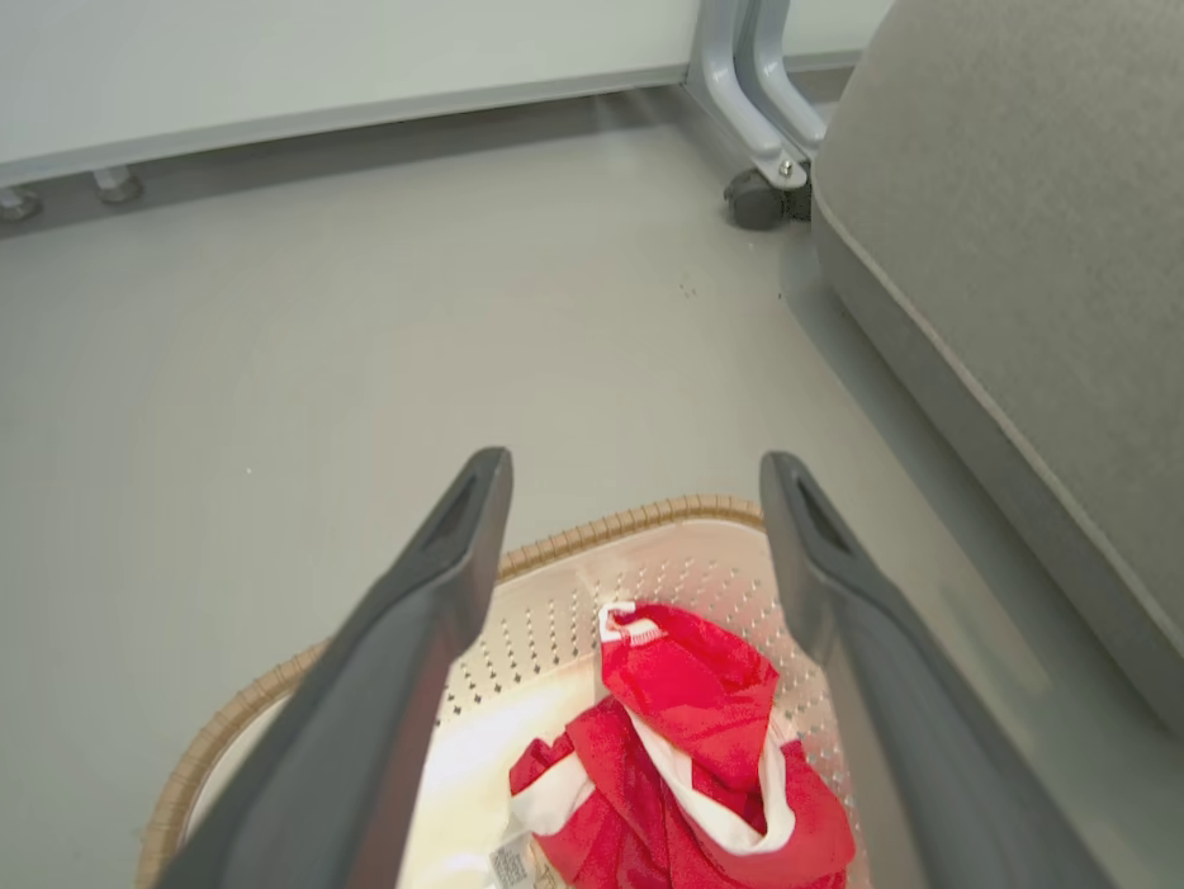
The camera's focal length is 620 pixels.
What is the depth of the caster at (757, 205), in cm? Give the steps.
Physical size ≈ 6.5 cm
Opposite edges: (729, 183), (779, 223)
Size in pixels = sqrt((779 - 729)^2 + (223 - 183)^2) = 64 px
Distance from the camera = focal length * physical size / size in pixels = 620 * 6.5 / 64 = 63.0 cm
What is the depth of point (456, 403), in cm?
48.5
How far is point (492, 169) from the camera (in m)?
0.637
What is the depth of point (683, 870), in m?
0.290
